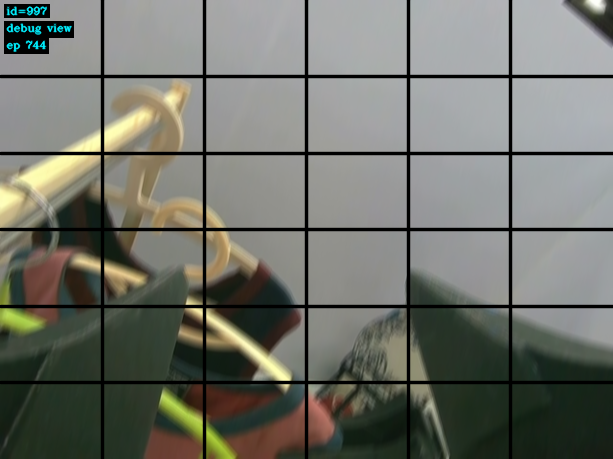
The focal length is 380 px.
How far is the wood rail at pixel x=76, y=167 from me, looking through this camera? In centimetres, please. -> Around 25.2 cm
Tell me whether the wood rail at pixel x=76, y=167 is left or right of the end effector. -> Left
